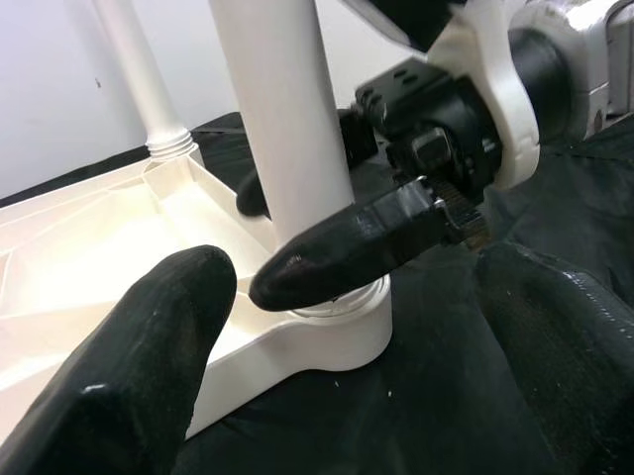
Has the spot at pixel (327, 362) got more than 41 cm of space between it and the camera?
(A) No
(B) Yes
(A)
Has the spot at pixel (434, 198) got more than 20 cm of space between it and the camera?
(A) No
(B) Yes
(A)
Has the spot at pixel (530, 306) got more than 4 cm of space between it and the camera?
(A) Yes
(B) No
(A)
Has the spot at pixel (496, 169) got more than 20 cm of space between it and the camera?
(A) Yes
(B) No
(B)
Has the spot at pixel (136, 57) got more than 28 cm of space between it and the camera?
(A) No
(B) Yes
(B)
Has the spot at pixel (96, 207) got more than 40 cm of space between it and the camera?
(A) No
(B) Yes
(A)
